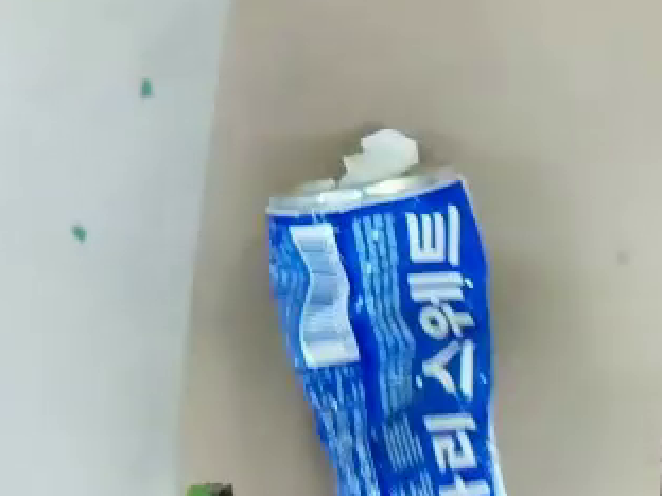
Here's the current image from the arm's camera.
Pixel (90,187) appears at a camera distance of 1154 millimeters.
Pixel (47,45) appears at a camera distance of 1131 millimeters.
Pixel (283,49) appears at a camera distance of 228 millimeters.
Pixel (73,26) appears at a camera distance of 1124 millimeters.
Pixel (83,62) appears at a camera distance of 1129 millimeters.
